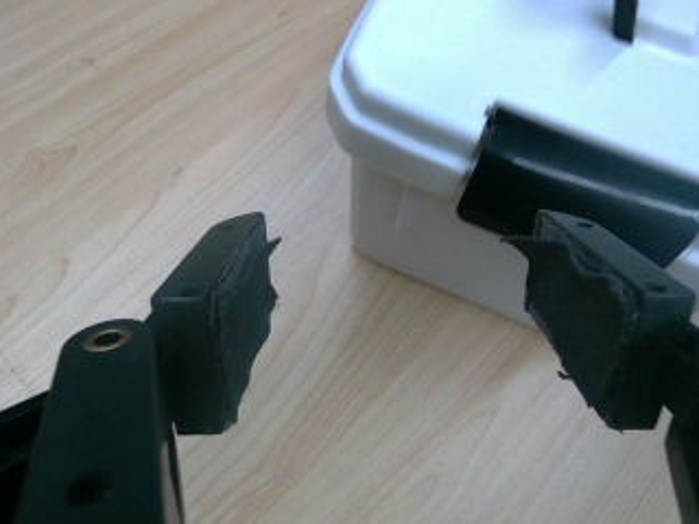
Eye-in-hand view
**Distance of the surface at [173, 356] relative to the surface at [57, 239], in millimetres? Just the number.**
250

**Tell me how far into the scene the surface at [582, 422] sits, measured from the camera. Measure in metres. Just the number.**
0.25

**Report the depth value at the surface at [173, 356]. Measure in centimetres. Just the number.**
8

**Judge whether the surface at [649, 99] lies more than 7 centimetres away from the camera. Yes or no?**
yes

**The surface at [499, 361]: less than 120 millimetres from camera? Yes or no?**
no

